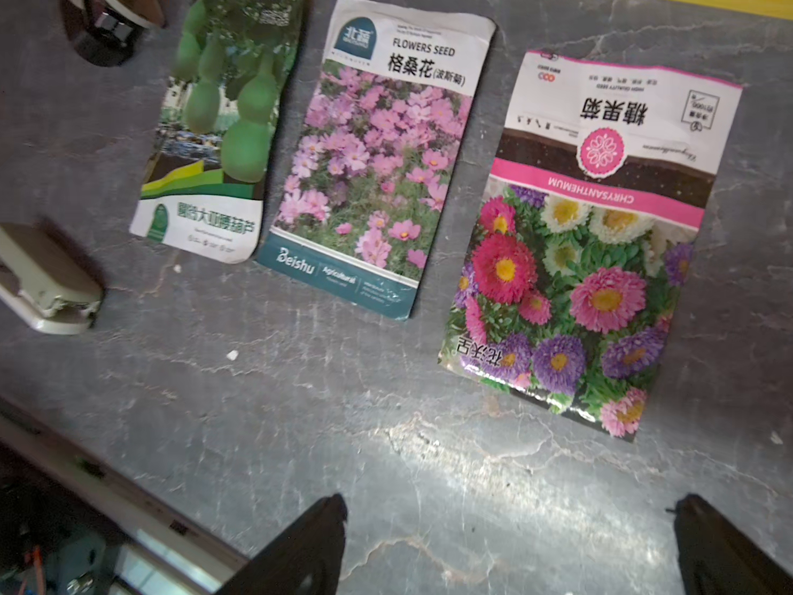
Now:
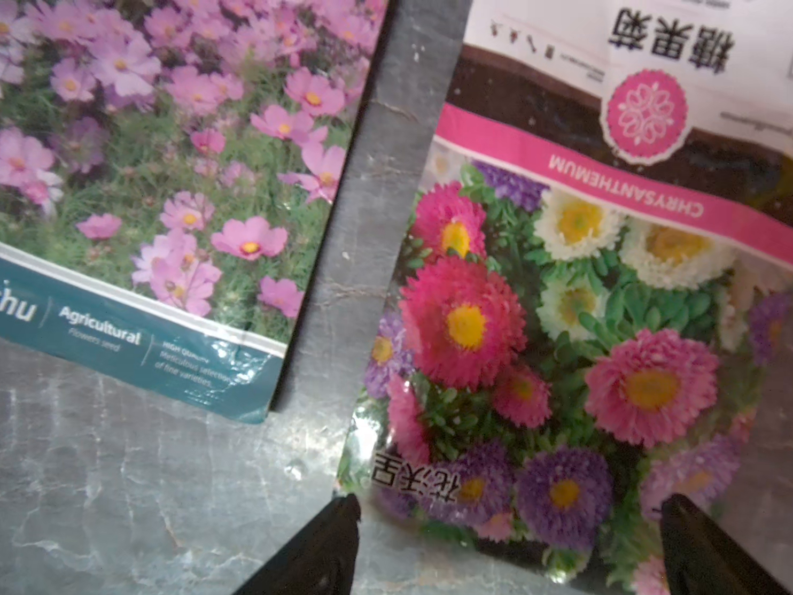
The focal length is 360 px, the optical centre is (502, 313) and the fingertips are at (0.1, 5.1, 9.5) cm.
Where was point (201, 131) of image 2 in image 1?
[385, 182]
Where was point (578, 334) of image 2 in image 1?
[566, 272]
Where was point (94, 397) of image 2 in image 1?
[331, 312]
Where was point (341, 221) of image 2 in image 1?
[445, 220]
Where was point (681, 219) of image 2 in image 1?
[621, 205]
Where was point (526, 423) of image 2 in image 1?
[537, 322]
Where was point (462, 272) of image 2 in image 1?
[503, 241]
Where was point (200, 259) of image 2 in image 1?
[383, 241]
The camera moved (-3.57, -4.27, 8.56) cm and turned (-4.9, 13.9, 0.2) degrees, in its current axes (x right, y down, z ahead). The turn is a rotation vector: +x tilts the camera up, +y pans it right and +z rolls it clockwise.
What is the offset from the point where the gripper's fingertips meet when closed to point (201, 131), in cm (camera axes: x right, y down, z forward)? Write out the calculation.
In image 1: (385, 182)
Lens distortion: small
With the camera's turn undone = (385, 182) rotated by (4.9, -13.9, -0.2) degrees = (270, 127)
Parallax in x = 270 − 201 = 69 px
Pixels from centre = 270 − 502 = -232 px
Depth = (focal length × move right − pixels from centre × move ahead) ÷ parallax = (360 × (-3.57) − (-232) × 8.56) ÷ 69 = (-1285.2 − (-1985.92)) ÷ 69 = 700.72 ÷ 69 = 10.2 cm
Right of the camera ≈ -8.6 cm
Down from the camera ≈ -4.8 cm
From the fingertips = (right, down, depth) − fingertips = (-8.6, -4.8, 10.2) − (0.1, 5.1, 9.5) = (-8.7, -9.9, 0.7) cm
Would the fingertips close on that exact spot? no
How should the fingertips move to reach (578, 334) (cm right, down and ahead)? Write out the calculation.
In image 1: (566, 272)
Lens distortion: small
With the camera's turn undone = (566, 272) rotated by (4.9, -13.9, -0.2) degrees = (478, 241)
Parallax in x = 478 − 578 = -100 px
Pixels from centre = 478 − 502 = -24 px
Depth = (focal length × move right − pixels from centre × move ahead) ÷ parallax = (360 × (-3.57) − (-24) × 8.56) ÷ (-100) = (-1285.2 − (-205.44)) ÷ (-100) = -1079.76 ÷ (-100) = 10.8 cm
Right of the camera = (x − centre x) × depth ÷ focal length = (578 − 502) × 10.8 ÷ 360 = 2.3 cm
Down from the camera = (y − centre y) × depth ÷ focal length = (334 − 313) × 10.8 ÷ 360 = 0.6 cm
From the fingertips = (right, down, depth) − fingertips = (2.3, 0.6, 10.8) − (0.1, 5.1, 9.5) = (2.2, -4.5, 1.3) cm
Would the fingertips close on that exact spot? no
